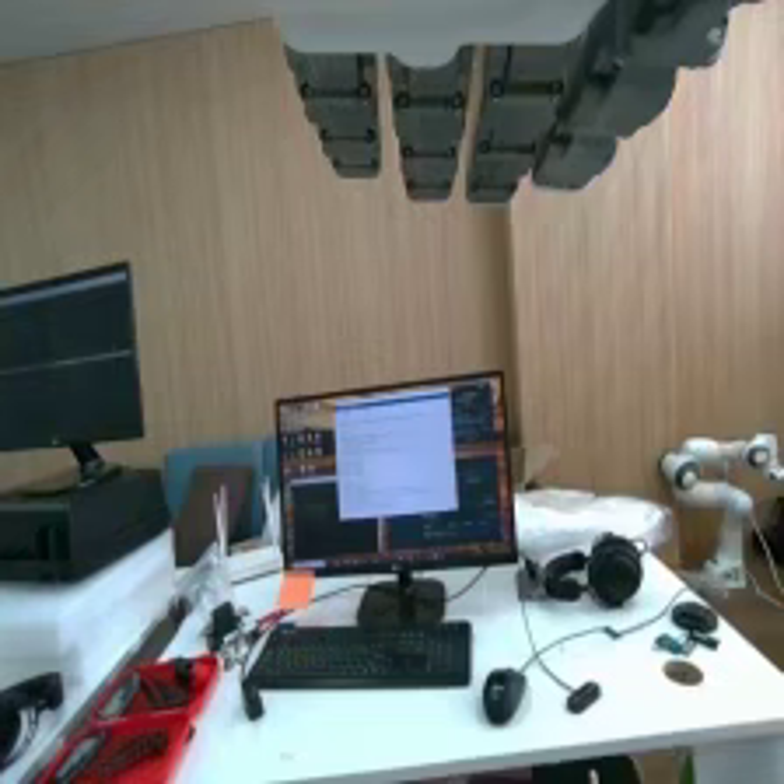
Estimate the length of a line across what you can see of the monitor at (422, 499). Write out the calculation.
Physical span ~ 52.1 cm
Endpoints: (281, 511), (507, 493)
Apparent span = sqrt((507 - 281)**2 + (511 - 493)**2) = 227 px
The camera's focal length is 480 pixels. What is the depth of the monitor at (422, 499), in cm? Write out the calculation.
Depth = focal length * physical span / apparent span = 480 * 52.1 / 227 = 110.2 cm
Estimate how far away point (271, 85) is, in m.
2.61
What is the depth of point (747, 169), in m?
2.51
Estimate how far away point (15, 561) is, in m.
1.10
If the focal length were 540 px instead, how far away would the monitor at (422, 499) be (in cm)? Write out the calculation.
Depth = focal length * physical span / apparent span = 540 * 52.1 / 227 = 123.9 cm
